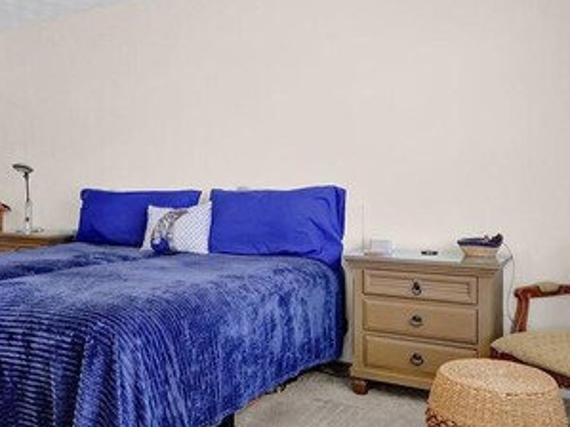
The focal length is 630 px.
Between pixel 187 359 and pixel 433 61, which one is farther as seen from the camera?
pixel 433 61

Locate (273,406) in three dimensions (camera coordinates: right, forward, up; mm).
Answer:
(-66, 3084, -930)

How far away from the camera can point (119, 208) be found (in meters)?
4.21

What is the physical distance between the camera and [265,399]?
10.4 ft

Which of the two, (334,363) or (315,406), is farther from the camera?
(334,363)

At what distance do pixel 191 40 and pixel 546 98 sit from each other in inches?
89.1

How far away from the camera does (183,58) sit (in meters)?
4.33

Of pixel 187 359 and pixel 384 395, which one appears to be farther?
pixel 384 395

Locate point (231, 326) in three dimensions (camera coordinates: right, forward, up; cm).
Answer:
(-22, 251, -45)

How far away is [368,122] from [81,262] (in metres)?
1.83

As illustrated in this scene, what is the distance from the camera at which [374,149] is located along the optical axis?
3.75 meters

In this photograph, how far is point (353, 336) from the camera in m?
3.37

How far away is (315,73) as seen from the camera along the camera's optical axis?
3892 millimetres

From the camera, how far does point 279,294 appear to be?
296cm

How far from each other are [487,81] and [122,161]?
8.40 feet

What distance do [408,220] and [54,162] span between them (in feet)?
9.53

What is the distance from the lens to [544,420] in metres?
2.12

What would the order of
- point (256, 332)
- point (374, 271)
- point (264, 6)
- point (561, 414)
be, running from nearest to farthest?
point (561, 414) < point (256, 332) < point (374, 271) < point (264, 6)

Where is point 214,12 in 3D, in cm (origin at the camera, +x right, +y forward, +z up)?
(-49, 420, 137)

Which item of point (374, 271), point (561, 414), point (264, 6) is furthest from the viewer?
point (264, 6)

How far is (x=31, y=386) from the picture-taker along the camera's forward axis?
2.00 m

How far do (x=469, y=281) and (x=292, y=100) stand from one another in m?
1.57

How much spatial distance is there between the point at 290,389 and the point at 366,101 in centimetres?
169
